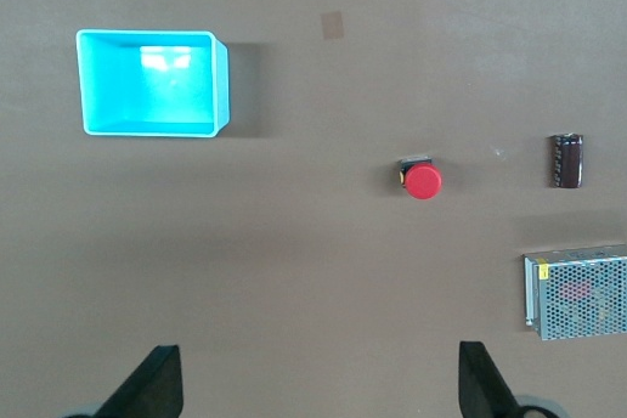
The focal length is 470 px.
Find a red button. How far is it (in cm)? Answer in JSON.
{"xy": [423, 178], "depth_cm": 49.9}
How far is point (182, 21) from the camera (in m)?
0.54
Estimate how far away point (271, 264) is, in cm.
59.5
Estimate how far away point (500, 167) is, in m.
0.57
